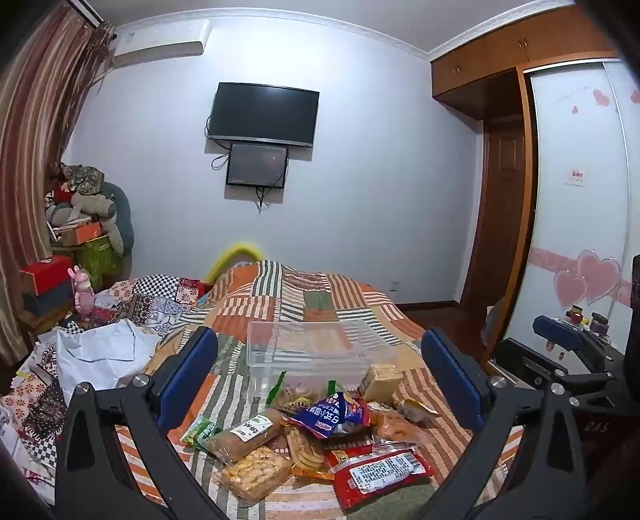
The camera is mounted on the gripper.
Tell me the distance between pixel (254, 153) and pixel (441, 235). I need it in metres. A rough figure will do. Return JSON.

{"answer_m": 1.75}

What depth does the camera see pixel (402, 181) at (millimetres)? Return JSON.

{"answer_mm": 1863}

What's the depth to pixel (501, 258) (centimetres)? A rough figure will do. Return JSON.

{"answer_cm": 175}

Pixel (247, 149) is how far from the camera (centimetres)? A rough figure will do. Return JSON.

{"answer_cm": 146}

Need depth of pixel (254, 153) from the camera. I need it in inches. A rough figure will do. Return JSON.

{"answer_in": 58}

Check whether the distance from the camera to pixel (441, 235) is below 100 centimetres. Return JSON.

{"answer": false}

